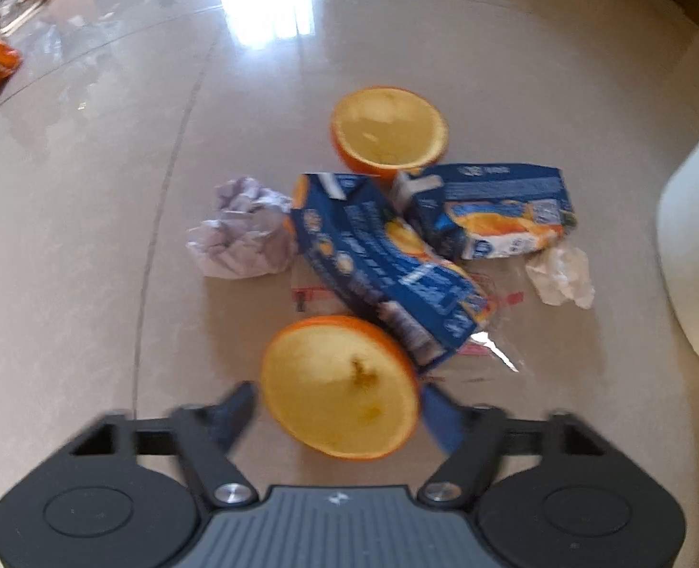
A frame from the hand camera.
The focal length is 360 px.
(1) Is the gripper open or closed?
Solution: The gripper is open.
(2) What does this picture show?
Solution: A black gripper is over a shiny light-coloured surface holding two hollowed orange halves, blue and orange wrappers, crumpled white paper and a piece of clear plastic.
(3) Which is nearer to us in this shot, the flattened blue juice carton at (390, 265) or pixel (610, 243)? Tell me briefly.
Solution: the flattened blue juice carton at (390, 265)
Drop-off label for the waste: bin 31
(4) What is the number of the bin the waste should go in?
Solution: The waste should go in bin 31.
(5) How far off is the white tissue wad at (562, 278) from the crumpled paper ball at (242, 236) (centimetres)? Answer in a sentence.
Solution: My estimate is 19.8 cm.
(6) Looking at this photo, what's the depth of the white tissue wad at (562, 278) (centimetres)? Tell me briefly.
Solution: 19.2 cm, roughly.
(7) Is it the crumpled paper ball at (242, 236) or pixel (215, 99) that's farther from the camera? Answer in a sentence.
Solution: Pixel (215, 99) is farther.
